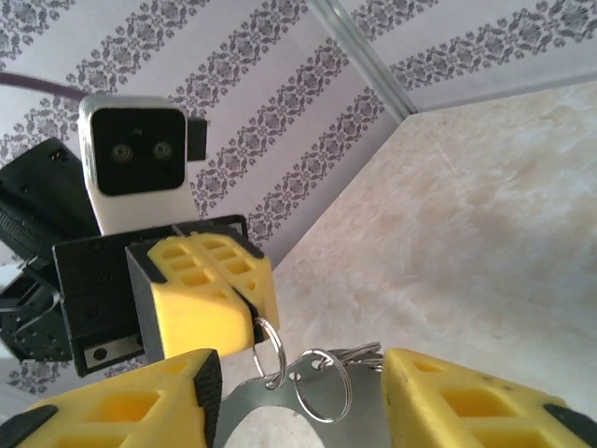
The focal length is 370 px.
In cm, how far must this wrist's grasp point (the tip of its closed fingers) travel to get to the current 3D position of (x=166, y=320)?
6.0

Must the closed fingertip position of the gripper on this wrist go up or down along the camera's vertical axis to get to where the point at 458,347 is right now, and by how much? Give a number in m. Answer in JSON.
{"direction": "down", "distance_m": 0.077}

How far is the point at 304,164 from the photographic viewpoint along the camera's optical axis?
0.799 m

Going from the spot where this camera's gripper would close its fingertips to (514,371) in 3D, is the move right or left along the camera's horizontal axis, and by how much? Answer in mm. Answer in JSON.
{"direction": "right", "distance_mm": 172}

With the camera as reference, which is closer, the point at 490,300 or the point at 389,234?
the point at 490,300

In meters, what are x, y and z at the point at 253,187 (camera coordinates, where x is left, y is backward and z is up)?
(0.095, -0.767, 0.085)

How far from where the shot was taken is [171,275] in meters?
0.139

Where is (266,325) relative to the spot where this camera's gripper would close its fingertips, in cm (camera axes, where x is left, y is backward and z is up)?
(1.2, -3.5, 0.1)

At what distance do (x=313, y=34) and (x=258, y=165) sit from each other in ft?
0.971

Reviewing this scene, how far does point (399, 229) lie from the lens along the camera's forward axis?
539 mm

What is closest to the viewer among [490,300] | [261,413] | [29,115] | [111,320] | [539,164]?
[111,320]

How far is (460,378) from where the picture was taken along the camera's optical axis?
73 mm

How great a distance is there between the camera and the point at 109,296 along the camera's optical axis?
16.9 centimetres

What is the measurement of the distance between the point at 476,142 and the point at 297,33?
429 millimetres

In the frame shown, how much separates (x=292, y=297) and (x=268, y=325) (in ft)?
1.650

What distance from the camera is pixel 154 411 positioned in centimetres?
6.3

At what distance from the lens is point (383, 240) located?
550mm

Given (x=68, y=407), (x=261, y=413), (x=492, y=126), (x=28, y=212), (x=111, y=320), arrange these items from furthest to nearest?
(x=492, y=126)
(x=261, y=413)
(x=28, y=212)
(x=111, y=320)
(x=68, y=407)

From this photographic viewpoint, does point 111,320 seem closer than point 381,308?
Yes

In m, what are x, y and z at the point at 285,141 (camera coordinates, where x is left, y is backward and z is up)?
(0.027, -0.776, 0.183)

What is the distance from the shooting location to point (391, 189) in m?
0.638

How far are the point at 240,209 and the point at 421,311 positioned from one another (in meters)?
0.461

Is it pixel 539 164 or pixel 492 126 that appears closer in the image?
pixel 539 164

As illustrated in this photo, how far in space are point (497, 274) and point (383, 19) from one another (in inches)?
21.55

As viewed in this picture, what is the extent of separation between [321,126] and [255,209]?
0.231m

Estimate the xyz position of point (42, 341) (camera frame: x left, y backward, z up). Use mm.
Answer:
(180, -255, -79)

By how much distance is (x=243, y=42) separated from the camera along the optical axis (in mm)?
713
